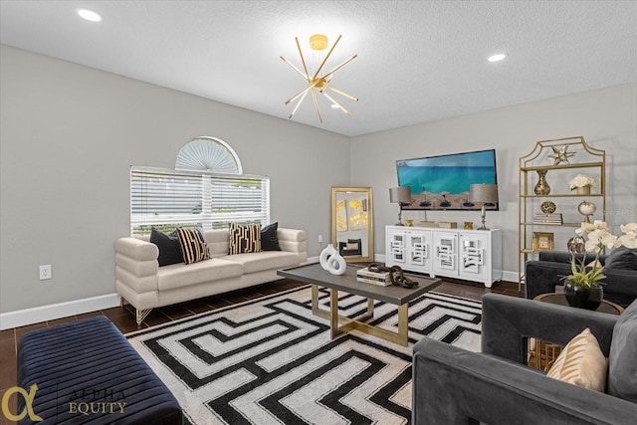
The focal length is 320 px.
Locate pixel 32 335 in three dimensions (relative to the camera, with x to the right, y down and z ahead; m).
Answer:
(-1.47, 0.64, 1.64)

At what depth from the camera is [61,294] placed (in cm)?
312

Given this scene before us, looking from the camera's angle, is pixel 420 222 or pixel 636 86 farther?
pixel 420 222

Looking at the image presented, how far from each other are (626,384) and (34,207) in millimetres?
4095

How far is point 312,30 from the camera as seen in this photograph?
2533 millimetres

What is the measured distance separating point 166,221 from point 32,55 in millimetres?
2011

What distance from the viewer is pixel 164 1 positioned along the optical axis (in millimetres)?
2191

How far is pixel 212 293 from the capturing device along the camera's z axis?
3.37 metres

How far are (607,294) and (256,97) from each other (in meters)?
3.93

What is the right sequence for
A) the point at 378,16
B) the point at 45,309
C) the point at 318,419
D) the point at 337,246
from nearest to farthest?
1. the point at 318,419
2. the point at 378,16
3. the point at 45,309
4. the point at 337,246

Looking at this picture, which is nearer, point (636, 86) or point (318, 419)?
point (318, 419)

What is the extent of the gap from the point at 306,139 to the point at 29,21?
12.1 ft

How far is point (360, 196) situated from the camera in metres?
6.14

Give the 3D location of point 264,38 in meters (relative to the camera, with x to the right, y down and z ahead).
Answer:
(-0.45, -1.45, 2.66)

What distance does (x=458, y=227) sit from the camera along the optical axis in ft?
16.3

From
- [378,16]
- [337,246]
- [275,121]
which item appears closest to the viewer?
[378,16]

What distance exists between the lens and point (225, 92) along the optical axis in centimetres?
392

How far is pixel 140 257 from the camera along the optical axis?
9.43ft

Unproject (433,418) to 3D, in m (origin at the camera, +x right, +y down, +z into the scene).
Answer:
(0.38, 0.67, 1.04)

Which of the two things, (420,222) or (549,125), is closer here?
(549,125)

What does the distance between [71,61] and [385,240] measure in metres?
4.78

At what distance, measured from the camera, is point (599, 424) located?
755mm

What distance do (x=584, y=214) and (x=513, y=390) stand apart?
3.78m
